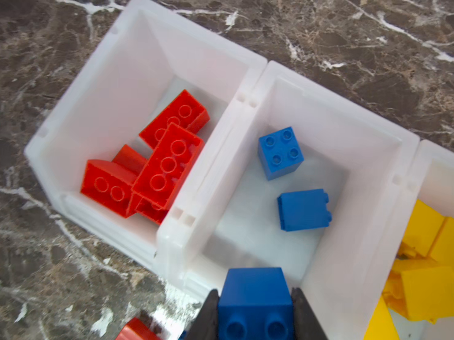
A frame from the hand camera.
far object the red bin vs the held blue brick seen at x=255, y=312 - The red bin
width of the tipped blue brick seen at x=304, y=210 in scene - 4.2 cm
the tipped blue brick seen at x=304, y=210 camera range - 18.0 cm
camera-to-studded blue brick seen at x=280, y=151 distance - 18.2 cm
